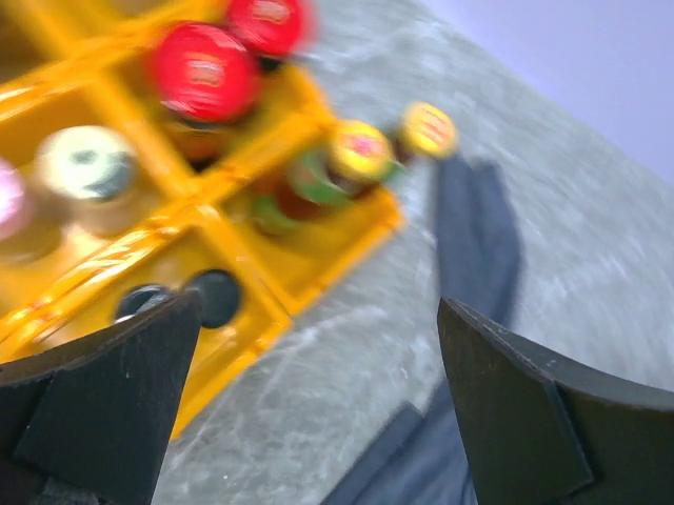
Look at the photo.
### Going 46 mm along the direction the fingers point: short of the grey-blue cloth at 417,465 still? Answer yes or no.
No

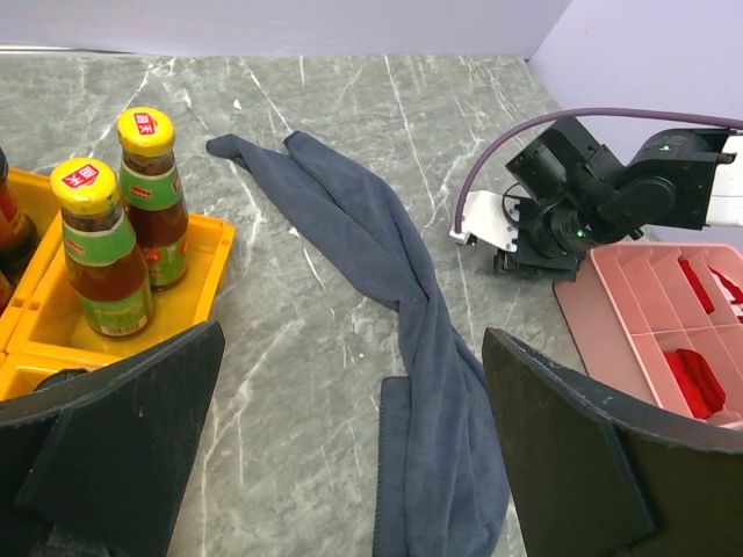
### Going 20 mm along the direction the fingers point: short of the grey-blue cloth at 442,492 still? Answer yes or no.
Yes

